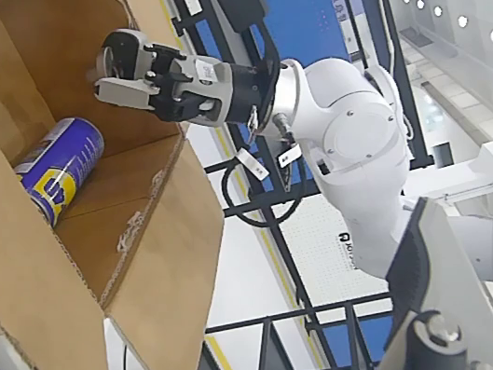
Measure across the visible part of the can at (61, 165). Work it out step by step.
Physical span ≈ 5.9 cm
Endpoints: (38, 144), (82, 184)
Span in pixels = √((82 − 38)² + (184 − 144)²) = 59 px
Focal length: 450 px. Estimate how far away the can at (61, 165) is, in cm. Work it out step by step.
Distance from the camera = focal length × physical span ÷ span in pixels = 450 × 5.9 ÷ 59 = 45.0 cm
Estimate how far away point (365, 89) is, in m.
0.425
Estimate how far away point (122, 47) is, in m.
0.430
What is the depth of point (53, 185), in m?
0.425
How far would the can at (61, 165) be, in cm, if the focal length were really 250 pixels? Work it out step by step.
Distance from the camera = focal length × physical span ÷ span in pixels = 250 × 5.9 ÷ 59 = 25.0 cm
